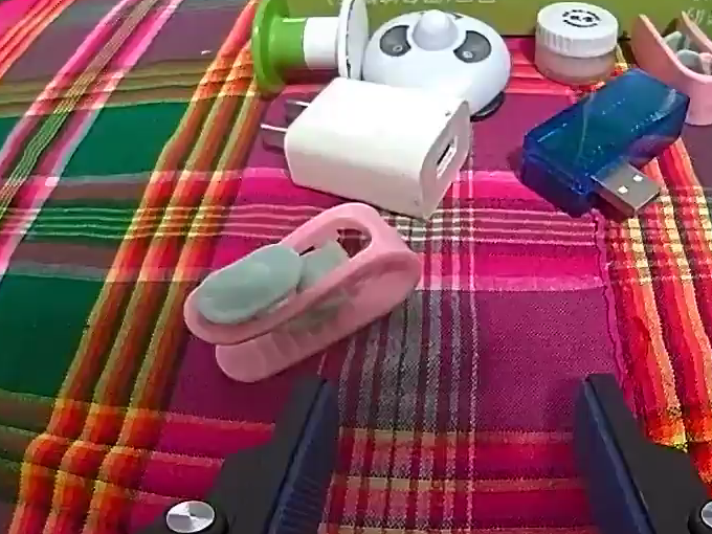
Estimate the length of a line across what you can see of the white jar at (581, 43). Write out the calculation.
True size ~ 2.6 cm
Edge pixels: (536, 42), (617, 45)
Size in pixels = sqrt((617 - 536)**2 + (45 - 42)**2) = 81 px
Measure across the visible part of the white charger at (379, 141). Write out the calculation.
True size ~ 4.6 cm
Edge pixels: (291, 117), (463, 165)
Size in pixels = sqrt((463 - 291)**2 + (165 - 117)**2) = 179 px
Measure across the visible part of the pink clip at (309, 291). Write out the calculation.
True size ~ 4.3 cm
Edge pixels: (217, 350), (398, 235)
Size in pixels = sqrt((398 - 217)**2 + (350 - 235)**2) = 214 px
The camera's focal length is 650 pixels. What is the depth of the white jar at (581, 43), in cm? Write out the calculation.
Depth = focal length * true size / size in pixels = 650 * 2.6 / 81 = 20.9 cm
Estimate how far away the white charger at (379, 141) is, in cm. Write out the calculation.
Depth = focal length * true size / size in pixels = 650 * 4.6 / 179 = 16.7 cm
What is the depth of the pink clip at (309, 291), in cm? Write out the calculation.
Depth = focal length * true size / size in pixels = 650 * 4.3 / 214 = 13.1 cm
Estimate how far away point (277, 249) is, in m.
0.13
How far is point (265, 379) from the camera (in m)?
0.13
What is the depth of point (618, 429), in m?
0.10
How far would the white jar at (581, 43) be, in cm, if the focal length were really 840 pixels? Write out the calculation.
Depth = focal length * true size / size in pixels = 840 * 2.6 / 81 = 27.0 cm
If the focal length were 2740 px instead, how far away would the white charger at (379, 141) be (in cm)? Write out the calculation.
Depth = focal length * true size / size in pixels = 2740 * 4.6 / 179 = 70.4 cm
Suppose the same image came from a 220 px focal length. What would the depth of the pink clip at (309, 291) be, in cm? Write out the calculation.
Depth = focal length * true size / size in pixels = 220 * 4.3 / 214 = 4.4 cm
